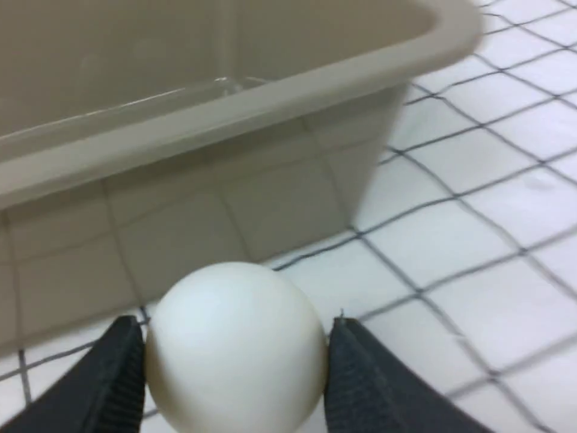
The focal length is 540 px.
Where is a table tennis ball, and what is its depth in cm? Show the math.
Pixel: (235, 338)
Endpoints: (146, 347), (326, 347)
Size in the image = 326 - 146 = 180 px
True size ≈ 3.8 cm
Distance from the camera = focal length * true size / size in the image = 540 * 3.8 / 180 = 11.4 cm
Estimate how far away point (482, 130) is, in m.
0.27
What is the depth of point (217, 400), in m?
0.10
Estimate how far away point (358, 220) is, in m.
0.23
